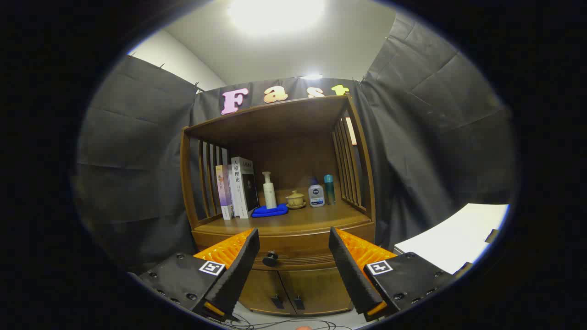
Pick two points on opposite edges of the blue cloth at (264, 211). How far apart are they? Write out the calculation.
Physical size: about 13.6 cm
Edge pixels: (252, 213), (287, 208)
Size in pixels = sqrt((287 - 252)^2 + (213 - 208)^2) = 35 px
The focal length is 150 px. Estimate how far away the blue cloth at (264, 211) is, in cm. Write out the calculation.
Distance = focal length * physical size / size in pixels = 150 * 13.6 / 35 = 58.3 cm
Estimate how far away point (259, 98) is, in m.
1.33
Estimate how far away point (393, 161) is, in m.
0.93
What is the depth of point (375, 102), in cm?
117.4
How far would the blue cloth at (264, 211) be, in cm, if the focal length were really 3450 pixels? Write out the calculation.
Distance = focal length * physical size / size in pixels = 3450 * 13.6 / 35 = 1340.6 cm
